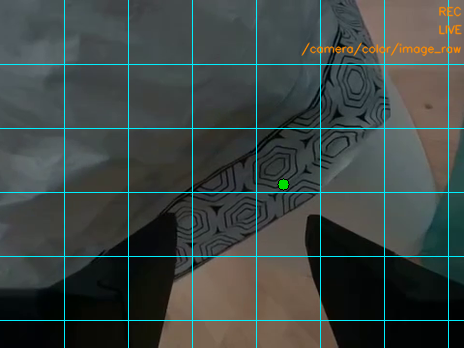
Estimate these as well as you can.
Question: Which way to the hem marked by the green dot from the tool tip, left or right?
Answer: Right.

